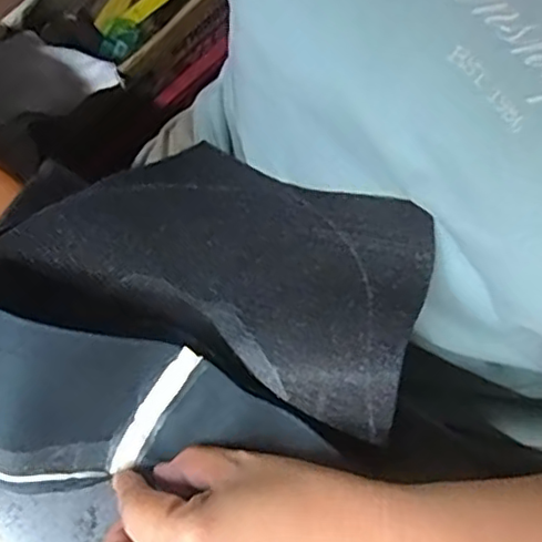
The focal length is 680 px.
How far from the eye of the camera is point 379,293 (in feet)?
1.07

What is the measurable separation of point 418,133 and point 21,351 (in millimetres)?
185

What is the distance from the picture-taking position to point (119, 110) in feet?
2.42

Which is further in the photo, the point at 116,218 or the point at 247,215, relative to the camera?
the point at 247,215

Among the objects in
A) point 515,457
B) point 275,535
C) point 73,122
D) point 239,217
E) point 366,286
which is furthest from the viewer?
point 73,122

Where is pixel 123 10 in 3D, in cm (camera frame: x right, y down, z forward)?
(-18.0, -31.7, 83.4)

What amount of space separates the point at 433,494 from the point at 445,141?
0.14 m

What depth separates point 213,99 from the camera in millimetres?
528

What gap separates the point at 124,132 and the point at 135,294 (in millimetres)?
483

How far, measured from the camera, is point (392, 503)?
0.26m

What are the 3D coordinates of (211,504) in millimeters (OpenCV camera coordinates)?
(-23, 91, 260)

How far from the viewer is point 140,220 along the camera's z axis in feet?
1.15

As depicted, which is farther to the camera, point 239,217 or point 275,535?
point 239,217

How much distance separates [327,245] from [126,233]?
0.345 ft

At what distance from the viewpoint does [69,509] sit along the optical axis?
1.074 ft

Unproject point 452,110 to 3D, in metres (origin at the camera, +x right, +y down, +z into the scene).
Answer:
(0.069, -0.061, 0.264)

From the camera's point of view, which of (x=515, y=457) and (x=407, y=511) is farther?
(x=515, y=457)

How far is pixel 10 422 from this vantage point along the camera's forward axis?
0.916 ft

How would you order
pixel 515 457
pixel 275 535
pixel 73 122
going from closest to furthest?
pixel 275 535
pixel 515 457
pixel 73 122

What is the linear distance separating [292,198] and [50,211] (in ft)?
0.44

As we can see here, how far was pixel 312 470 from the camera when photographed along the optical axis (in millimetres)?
276

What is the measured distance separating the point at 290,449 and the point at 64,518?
0.388 feet

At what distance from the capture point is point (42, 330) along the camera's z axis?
27.0cm
